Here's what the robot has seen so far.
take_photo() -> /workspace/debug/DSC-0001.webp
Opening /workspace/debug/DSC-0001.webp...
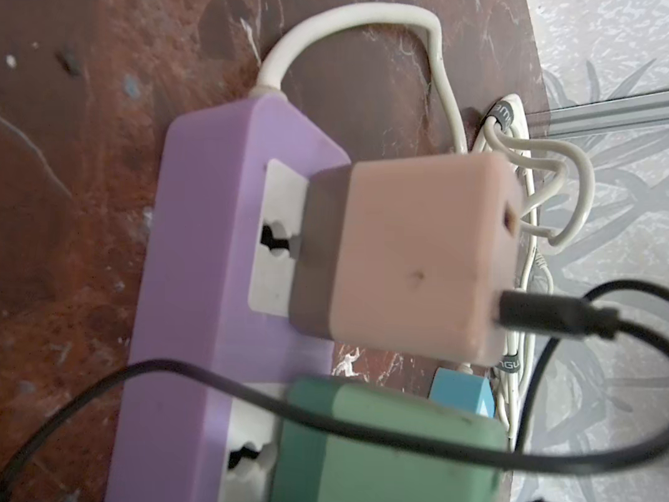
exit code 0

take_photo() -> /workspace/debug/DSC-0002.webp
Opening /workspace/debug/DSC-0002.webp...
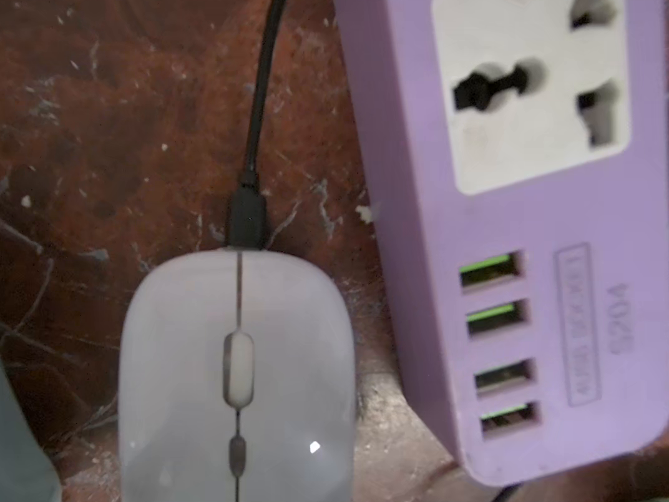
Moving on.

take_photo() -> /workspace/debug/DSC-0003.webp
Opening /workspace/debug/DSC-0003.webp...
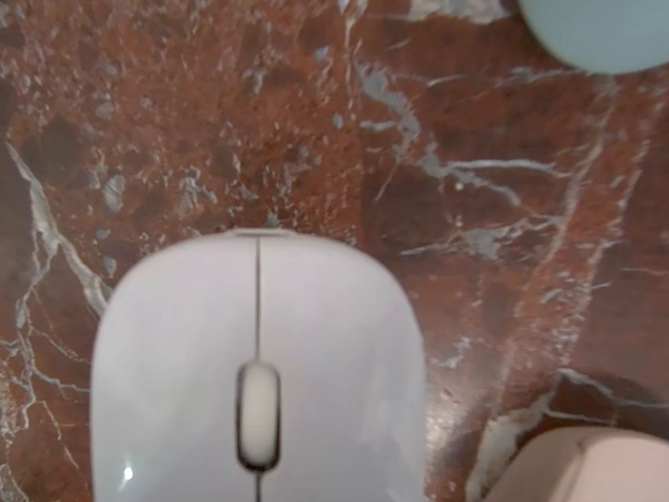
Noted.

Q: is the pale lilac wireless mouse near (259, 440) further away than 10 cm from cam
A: no
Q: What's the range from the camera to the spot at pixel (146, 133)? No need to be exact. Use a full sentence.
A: The spot at pixel (146, 133) appears at a camera distance of 10 cm.
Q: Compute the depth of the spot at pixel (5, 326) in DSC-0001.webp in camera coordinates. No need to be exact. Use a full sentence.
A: The camera depth at the spot at pixel (5, 326) in DSC-0001.webp is 7 cm.
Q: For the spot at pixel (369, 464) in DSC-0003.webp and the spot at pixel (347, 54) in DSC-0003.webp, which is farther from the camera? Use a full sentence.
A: Of the spot at pixel (369, 464) in DSC-0003.webp and the spot at pixel (347, 54) in DSC-0003.webp, the one farther from the camera is the spot at pixel (347, 54) in DSC-0003.webp.
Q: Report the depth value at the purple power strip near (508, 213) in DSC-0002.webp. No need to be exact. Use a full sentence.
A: The z-distance from the camera to the purple power strip near (508, 213) in DSC-0002.webp is 9 cm.
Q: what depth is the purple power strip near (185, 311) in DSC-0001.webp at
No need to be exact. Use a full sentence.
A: The distance between the lens and the purple power strip near (185, 311) in DSC-0001.webp is 9 cm.
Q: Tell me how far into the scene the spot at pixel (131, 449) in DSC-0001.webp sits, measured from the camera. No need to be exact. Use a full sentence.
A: The camera is separated from the spot at pixel (131, 449) in DSC-0001.webp by 9 cm.
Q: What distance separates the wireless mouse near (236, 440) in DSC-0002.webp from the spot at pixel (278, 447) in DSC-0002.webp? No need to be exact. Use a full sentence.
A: Measured point to point, the wireless mouse near (236, 440) in DSC-0002.webp and the spot at pixel (278, 447) in DSC-0002.webp are 1 cm apart.
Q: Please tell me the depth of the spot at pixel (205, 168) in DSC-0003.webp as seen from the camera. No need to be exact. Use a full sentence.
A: The camera depth at the spot at pixel (205, 168) in DSC-0003.webp is 11 cm.
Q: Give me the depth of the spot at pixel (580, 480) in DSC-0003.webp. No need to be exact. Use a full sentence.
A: Looking through the camera, the spot at pixel (580, 480) in DSC-0003.webp is about 11 cm away.
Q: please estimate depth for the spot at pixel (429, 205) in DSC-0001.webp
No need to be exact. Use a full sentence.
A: From the lens, the spot at pixel (429, 205) in DSC-0001.webp is about 9 cm away.
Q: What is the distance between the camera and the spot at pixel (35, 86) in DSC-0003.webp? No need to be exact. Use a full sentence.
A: The spot at pixel (35, 86) in DSC-0003.webp appears at a camera distance of 10 cm.
